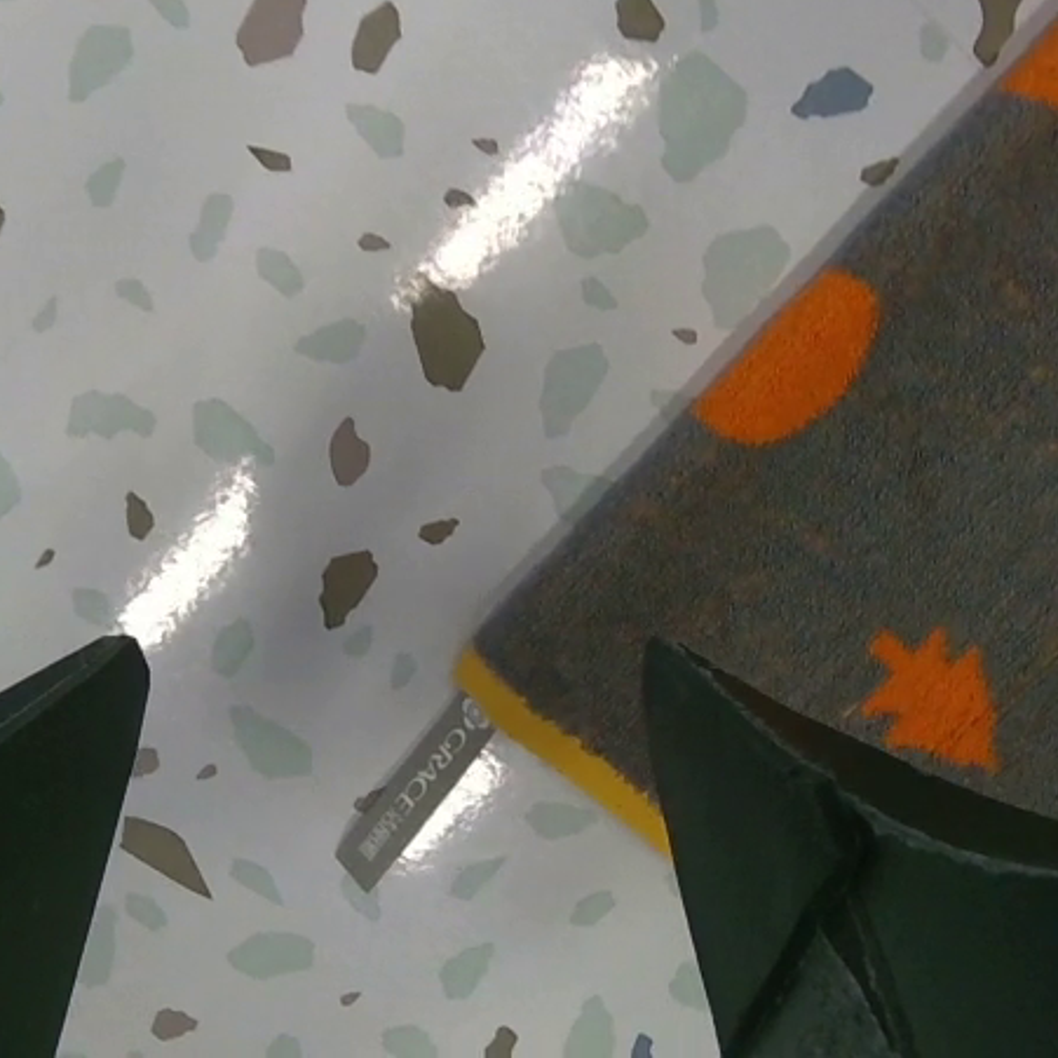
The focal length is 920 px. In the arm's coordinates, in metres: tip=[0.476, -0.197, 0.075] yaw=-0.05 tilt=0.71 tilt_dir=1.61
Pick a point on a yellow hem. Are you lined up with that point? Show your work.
Yellow hem: at (479, 681)
Spot straight below the gripper: (415, 581)
Gap right in the image ≈ 0.014 m
Gap up in the image ≈ -0.022 m
Image right, in the arm's axes = (cos(yaw), sin(yaw)) = (cos(-0.05), sin(-0.05)) = (0.999, -0.050)
Image up, in the arm's axes = (-sin(yaw), cos(yaw)) = (0.050, 0.999)
Move = gap right · image right + gap up · image up = 0.014 · (0.999, -0.050) + (-0.022) · (0.050, 0.999) = (0.013, -0.023) m
Goal = tip + move = (0.476, -0.197) + (0.013, -0.023) = (0.489, -0.220) m
Distance to move = √(0.013² + (-0.023)²) = 0.026 m
Lined up (within 0.02 m)? 0.026 ≥ 0.02, so no
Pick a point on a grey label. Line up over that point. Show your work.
Grey label: at (421, 782)
Spot straight below the gripper: (415, 581)
Gap right in the image ≈ 0.001 m
Gap up in the image ≈ -0.048 m
Image right, in the arm's axes = (cos(yaw), sin(yaw)) = (cos(-0.05), sin(-0.05)) = (0.999, -0.050)
Image up, in the arm's axes = (-sin(yaw), cos(yaw)) = (0.050, 0.999)
Move = gap right · image right + gap up · image up = 0.001 · (0.999, -0.050) + (-0.048) · (0.050, 0.999) = (-0.001, -0.048) m
Goal = tip + move = (0.476, -0.197) + (-0.001, -0.048) = (0.475, -0.245) m
Distance to move = √((-0.001)² + (-0.048)²) = 0.048 m
Lined up to begin with (within 0.02 m)? 0.048 ≥ 0.02, so no
